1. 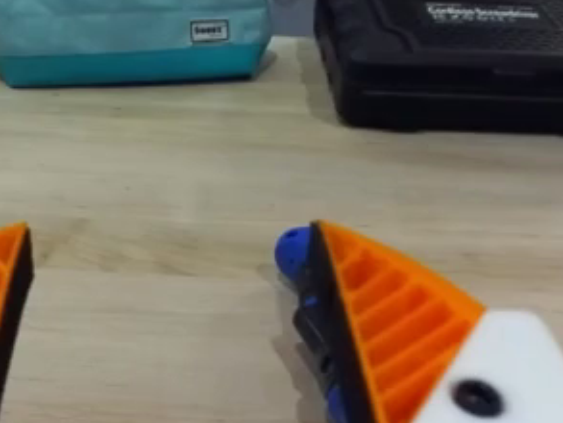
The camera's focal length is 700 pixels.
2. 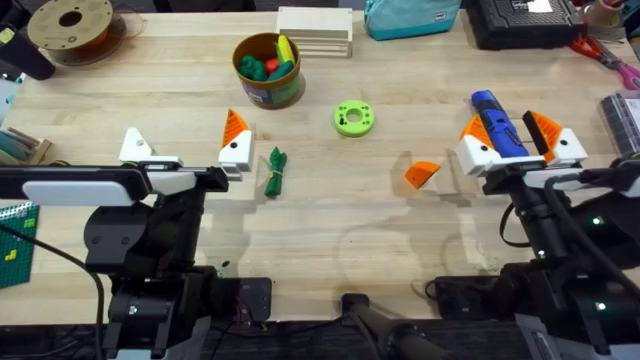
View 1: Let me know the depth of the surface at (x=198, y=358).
0.357 m.

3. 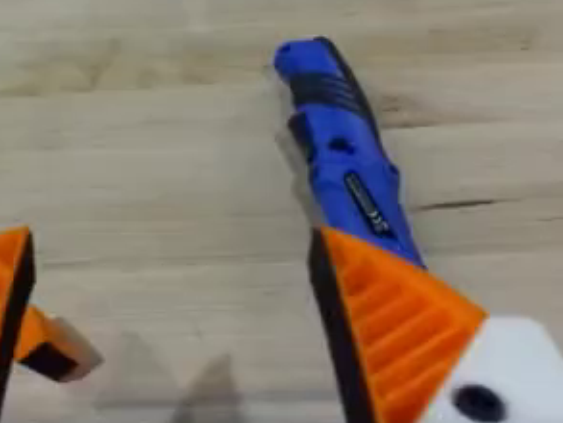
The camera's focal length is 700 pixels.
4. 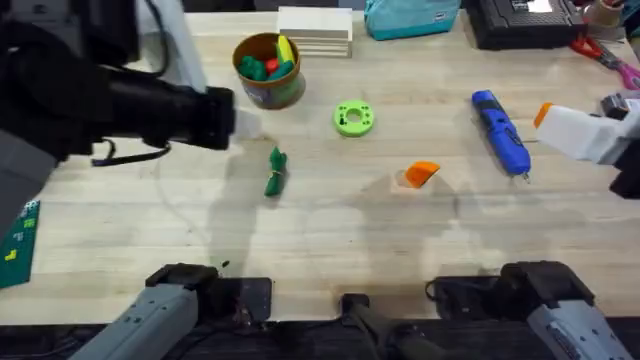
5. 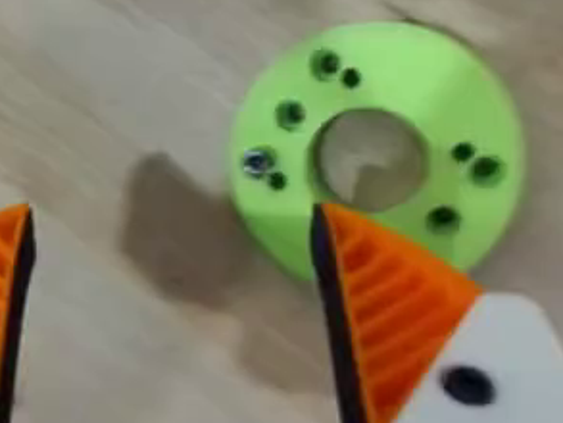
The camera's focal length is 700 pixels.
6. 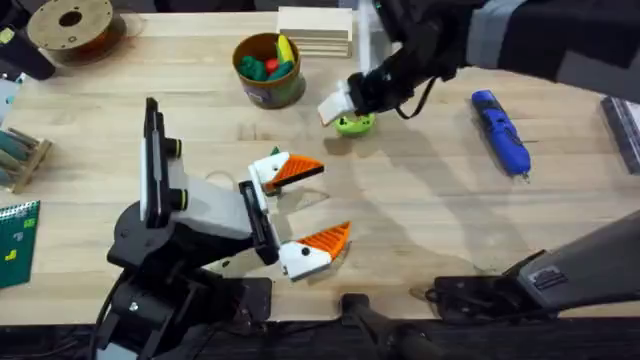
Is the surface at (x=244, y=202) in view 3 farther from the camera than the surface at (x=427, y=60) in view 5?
Yes.

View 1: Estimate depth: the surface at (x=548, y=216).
0.485 m.

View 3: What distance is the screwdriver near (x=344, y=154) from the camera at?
0.455 m.

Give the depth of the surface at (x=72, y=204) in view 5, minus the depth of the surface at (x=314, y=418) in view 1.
-0.065 m.

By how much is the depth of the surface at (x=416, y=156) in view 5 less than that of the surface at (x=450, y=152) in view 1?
0.286 m.

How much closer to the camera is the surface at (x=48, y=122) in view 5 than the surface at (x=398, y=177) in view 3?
0.195 m.

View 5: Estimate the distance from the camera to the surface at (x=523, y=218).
0.245 m.

